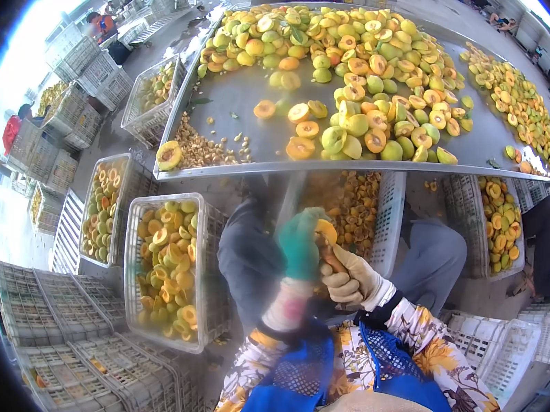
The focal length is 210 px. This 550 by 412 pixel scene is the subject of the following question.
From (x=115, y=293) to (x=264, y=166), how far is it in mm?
1144

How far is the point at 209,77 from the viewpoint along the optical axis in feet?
2.192

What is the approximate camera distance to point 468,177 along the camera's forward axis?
24.72 inches

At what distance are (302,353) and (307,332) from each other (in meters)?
0.066

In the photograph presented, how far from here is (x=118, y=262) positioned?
746 millimetres

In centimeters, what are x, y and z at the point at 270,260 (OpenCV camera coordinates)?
(-1.1, 12.5, 47.4)

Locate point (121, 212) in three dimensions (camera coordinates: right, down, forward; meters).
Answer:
(-0.694, 0.030, 0.769)

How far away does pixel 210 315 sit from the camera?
0.641 metres

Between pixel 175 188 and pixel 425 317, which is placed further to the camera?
pixel 175 188

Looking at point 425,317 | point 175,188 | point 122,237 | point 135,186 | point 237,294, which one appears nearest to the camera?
point 425,317

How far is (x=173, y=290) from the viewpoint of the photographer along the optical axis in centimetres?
62.6

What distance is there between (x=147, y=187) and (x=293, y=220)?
36.59 inches

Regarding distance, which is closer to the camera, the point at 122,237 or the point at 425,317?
the point at 425,317

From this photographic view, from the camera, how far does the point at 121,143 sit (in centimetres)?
128.9

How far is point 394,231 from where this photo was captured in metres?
0.563

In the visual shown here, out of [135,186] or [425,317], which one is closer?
[425,317]

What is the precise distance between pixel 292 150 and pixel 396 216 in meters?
0.384

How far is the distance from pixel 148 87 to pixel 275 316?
1585mm

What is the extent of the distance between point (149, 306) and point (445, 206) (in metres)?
1.377

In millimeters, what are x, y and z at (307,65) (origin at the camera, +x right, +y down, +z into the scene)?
(107, -508, 629)

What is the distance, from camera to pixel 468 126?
453 mm

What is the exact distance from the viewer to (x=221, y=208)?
0.960m

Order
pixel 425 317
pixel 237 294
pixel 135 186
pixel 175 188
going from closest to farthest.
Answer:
pixel 425 317 → pixel 237 294 → pixel 135 186 → pixel 175 188
